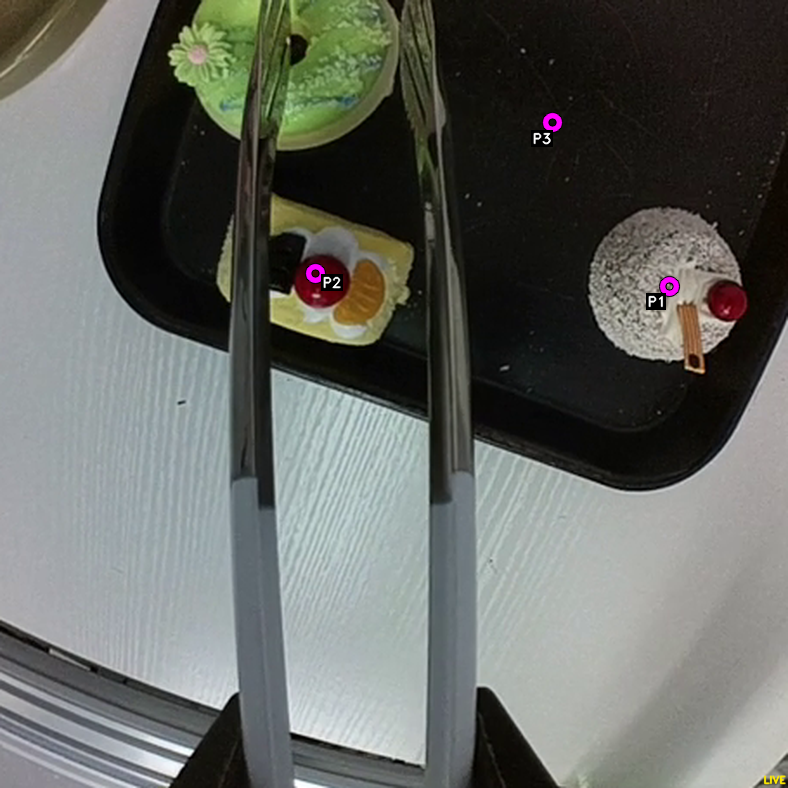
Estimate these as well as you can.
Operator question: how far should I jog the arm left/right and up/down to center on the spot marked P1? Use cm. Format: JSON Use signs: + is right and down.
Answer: {"right_cm": 9.8, "down_cm": -4.9}
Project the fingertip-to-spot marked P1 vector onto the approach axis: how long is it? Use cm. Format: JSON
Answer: {"estimate_cm": 11.0}
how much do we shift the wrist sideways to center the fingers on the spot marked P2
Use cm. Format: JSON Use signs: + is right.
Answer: {"right_cm": -1.2}
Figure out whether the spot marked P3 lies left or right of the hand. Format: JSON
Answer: {"estimate": "right"}
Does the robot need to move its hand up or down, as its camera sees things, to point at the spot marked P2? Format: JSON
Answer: {"estimate": "up"}
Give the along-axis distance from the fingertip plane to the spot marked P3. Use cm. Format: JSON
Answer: {"estimate_cm": 14.8}
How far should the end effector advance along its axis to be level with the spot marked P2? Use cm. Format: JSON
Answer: {"estimate_cm": 9.1}
